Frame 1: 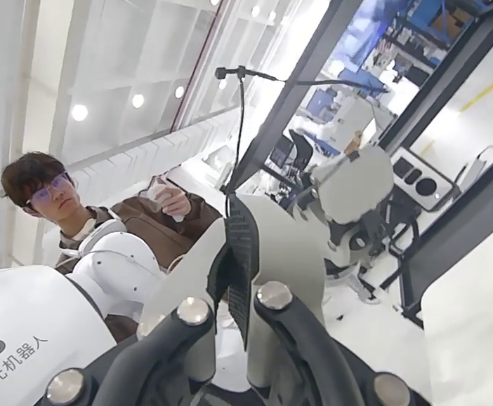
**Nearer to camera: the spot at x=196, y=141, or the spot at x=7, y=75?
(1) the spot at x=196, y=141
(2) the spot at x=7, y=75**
(2)

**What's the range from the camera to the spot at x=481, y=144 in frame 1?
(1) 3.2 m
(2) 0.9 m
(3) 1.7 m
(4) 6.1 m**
(3)

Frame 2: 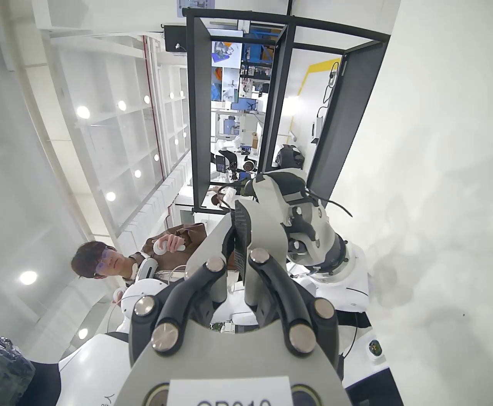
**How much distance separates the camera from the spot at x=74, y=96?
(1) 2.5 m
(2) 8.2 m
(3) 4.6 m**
(1)

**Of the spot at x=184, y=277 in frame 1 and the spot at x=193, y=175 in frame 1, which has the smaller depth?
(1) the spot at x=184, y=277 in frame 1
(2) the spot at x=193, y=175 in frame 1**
(1)

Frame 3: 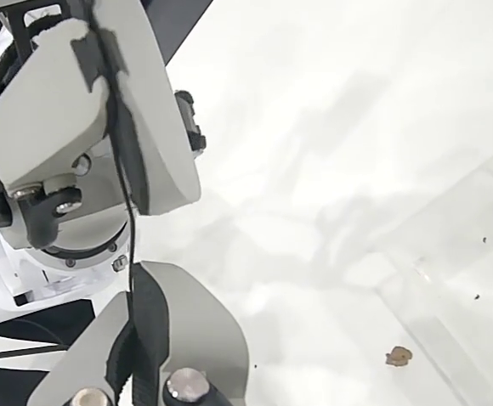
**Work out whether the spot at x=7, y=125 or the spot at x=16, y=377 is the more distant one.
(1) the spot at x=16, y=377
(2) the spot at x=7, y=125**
(1)

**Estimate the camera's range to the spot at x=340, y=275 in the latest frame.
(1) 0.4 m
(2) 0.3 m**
(2)

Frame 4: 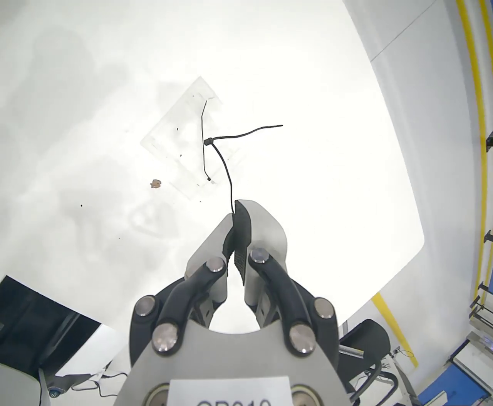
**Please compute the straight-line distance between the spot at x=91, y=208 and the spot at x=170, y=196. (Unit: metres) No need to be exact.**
0.1 m.

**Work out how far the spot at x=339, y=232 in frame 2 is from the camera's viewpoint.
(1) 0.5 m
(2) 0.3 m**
(1)

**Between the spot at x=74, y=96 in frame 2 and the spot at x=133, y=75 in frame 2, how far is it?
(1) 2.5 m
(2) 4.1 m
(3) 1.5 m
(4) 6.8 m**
(3)

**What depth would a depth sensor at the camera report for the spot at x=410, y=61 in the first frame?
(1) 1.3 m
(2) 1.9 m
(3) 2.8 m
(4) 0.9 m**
(3)

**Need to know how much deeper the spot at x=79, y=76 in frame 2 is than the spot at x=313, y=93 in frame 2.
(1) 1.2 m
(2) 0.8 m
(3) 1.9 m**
(2)

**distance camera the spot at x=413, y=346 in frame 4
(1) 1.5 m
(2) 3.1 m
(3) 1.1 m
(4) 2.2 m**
(4)

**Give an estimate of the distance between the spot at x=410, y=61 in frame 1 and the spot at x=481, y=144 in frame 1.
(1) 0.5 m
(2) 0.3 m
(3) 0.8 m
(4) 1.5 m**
(4)

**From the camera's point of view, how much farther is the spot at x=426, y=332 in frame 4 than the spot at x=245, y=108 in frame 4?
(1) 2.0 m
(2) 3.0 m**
(1)

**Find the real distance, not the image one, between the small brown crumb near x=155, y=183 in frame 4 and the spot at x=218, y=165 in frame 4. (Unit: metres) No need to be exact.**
0.1 m.

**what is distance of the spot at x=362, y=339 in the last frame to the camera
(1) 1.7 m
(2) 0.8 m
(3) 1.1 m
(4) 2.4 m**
(2)

